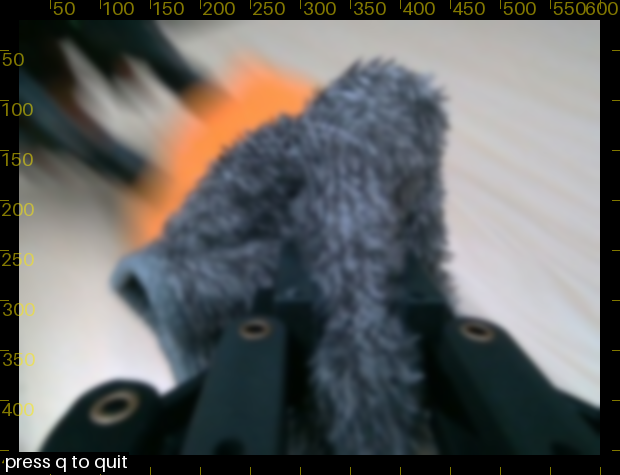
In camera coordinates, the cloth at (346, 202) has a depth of eight centimetres.
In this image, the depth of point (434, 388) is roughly seven centimetres.
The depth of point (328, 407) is seven centimetres.
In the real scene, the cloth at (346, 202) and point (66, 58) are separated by twenty centimetres, point to point.
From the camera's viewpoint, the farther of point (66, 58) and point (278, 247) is point (66, 58).
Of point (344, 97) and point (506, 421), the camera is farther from point (344, 97).
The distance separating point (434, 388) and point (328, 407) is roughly two centimetres.
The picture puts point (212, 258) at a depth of ten centimetres.
